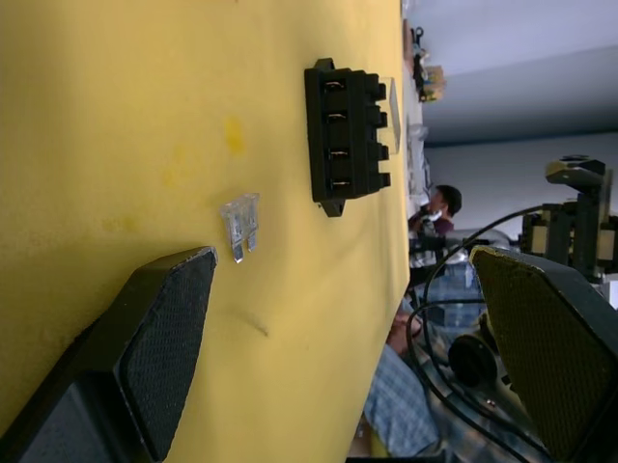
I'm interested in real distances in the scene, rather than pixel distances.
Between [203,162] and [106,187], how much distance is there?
0.034 meters

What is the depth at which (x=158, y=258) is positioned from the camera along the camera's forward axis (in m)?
0.089

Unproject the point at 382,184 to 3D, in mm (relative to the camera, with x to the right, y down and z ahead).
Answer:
(38, -23, 194)

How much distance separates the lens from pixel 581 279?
0.072 metres

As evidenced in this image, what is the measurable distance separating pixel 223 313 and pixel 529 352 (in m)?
0.079

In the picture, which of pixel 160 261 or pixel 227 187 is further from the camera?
pixel 227 187

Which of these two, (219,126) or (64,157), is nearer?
(64,157)

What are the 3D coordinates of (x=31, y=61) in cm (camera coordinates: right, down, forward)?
(-4.8, -2.9, 6.5)

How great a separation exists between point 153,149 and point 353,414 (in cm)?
21.4

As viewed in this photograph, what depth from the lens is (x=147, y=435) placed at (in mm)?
63

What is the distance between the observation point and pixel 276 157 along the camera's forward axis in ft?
0.504

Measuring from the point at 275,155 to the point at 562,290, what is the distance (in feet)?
0.364

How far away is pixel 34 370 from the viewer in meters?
0.063

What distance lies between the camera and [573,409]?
2.51 inches

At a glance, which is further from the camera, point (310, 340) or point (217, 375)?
point (310, 340)

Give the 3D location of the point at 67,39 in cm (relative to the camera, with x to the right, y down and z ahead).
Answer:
(-4.6, -3.6, 7.1)

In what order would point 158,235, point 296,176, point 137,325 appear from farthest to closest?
point 296,176 → point 158,235 → point 137,325

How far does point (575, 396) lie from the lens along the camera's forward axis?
6.3cm

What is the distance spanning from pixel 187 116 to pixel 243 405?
0.296 feet

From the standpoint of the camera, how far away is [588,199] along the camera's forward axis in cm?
22.7

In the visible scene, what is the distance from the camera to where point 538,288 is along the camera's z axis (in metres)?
0.074

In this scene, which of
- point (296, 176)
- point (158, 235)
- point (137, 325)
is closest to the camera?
point (137, 325)

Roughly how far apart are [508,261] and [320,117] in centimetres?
12.1
